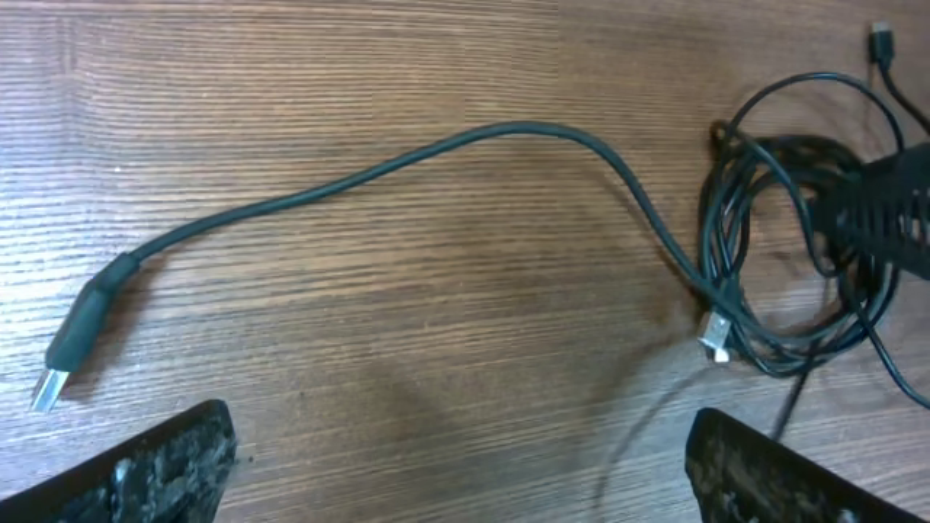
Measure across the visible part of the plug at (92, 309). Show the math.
True size ≈ 5.2 cm
Opposite edges: (34, 410), (124, 254)
Size in the image = √((124 − 34)² + (410 − 254)²) = 180 px
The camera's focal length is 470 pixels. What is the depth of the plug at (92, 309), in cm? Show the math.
Depth = focal length × true size / size in the image = 470 × 5.2 / 180 = 13.6 cm
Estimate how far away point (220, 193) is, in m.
0.16
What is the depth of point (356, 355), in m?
0.17
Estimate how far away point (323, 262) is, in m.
0.17
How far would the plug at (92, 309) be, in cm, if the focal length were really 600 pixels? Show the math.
Depth = focal length × true size / size in the image = 600 × 5.2 / 180 = 17.3 cm
